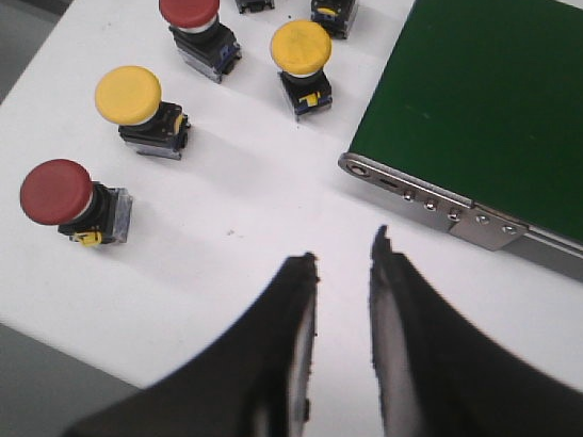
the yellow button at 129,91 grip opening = 38 millimetres
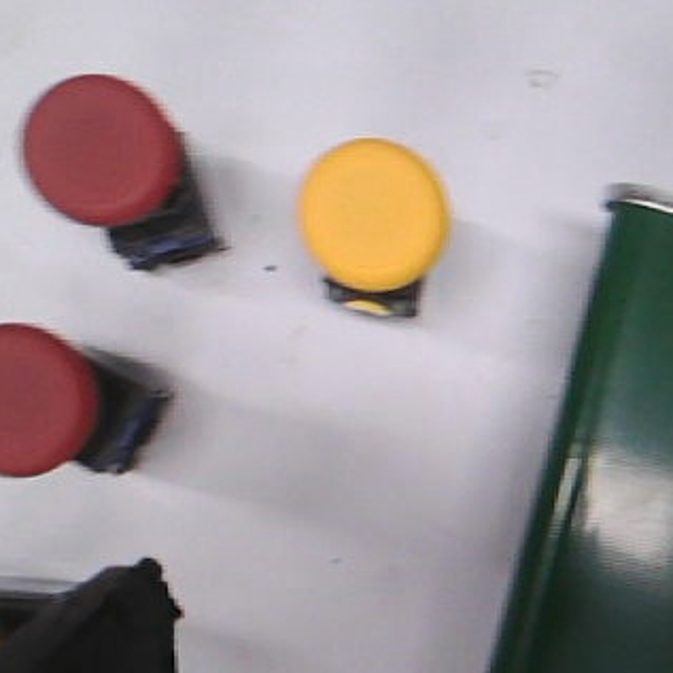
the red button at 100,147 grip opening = 38 millimetres
